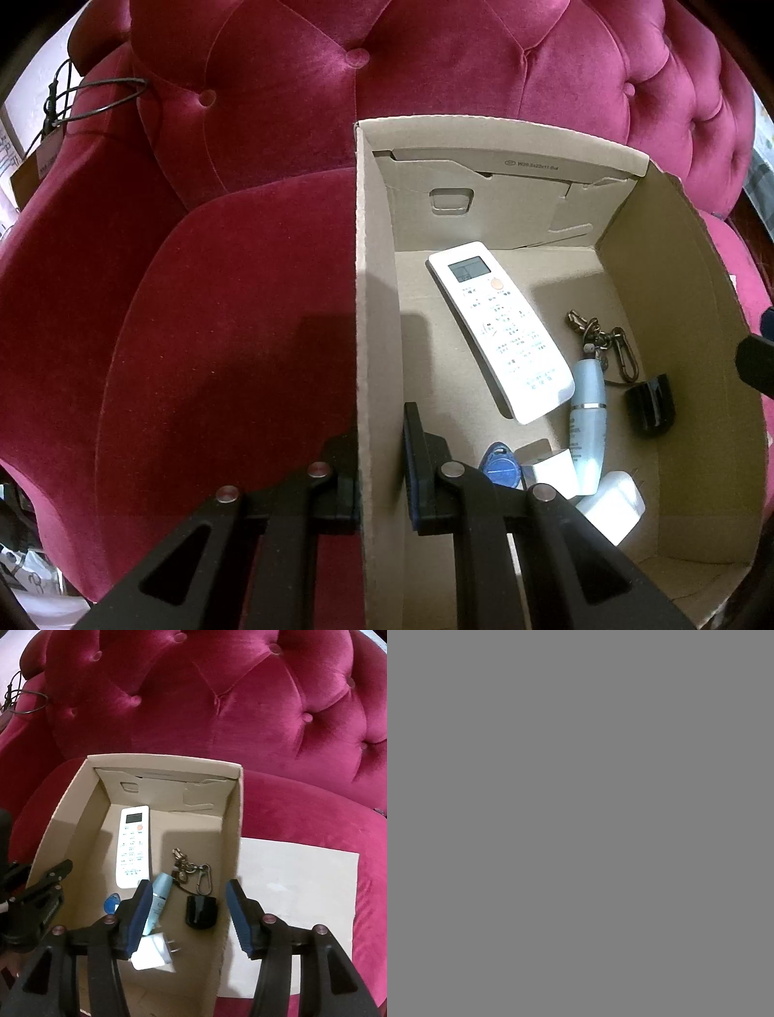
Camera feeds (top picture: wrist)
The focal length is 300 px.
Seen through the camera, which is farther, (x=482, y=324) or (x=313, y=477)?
(x=482, y=324)

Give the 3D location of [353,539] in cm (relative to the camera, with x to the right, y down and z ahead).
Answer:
(-1.5, 11.9, 14.3)

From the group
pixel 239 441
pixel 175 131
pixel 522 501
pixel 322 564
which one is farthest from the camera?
pixel 175 131

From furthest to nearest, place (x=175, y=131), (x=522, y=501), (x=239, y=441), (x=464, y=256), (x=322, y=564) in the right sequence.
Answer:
1. (x=175, y=131)
2. (x=464, y=256)
3. (x=239, y=441)
4. (x=322, y=564)
5. (x=522, y=501)

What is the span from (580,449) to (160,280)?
1.293 ft

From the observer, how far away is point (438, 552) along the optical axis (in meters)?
0.14

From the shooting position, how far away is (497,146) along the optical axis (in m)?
0.14

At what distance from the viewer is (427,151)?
0.485 feet

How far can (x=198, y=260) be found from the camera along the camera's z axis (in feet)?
0.86

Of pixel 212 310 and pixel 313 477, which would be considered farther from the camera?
pixel 212 310

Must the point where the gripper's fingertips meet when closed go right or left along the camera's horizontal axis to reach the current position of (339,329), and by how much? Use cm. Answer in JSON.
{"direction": "left", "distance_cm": 2.8}

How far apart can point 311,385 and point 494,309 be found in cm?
12.8

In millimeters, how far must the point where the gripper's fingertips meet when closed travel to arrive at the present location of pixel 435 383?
65

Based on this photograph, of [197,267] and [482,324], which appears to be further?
[197,267]

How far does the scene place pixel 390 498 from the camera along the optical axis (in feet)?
0.27

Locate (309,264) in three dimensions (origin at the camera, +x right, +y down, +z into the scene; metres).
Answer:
(-0.059, -0.058, 0.238)

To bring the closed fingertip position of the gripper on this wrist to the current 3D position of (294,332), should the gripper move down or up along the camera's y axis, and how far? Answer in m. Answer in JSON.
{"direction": "up", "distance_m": 0.035}

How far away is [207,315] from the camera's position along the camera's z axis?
0.740 ft

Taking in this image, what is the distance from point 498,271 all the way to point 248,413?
198 millimetres

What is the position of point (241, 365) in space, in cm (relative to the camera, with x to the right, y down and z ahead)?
(-10.1, 2.3, 20.0)

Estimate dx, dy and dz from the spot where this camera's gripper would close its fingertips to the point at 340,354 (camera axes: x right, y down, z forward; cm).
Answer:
(-2.6, -2.1, 6.7)

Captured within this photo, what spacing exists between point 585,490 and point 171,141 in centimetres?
52.3

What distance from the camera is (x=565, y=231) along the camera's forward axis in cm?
20.1

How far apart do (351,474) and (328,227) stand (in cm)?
23.0

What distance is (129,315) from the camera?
0.784 ft

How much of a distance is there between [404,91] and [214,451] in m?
0.37

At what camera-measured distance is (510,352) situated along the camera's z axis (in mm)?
165
